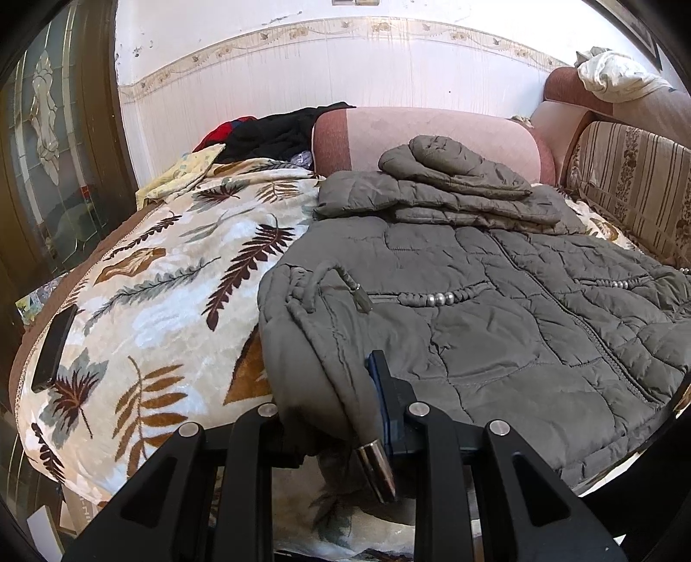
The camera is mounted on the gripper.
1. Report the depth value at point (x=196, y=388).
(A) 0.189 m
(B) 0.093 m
A
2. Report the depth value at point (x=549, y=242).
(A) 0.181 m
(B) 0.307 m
B
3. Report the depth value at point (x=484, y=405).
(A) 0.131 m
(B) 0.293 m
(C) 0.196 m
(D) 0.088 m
A
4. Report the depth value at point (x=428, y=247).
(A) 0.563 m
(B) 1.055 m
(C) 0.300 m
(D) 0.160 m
C
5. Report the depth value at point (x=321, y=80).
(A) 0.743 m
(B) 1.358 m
A
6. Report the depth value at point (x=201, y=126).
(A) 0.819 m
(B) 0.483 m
A
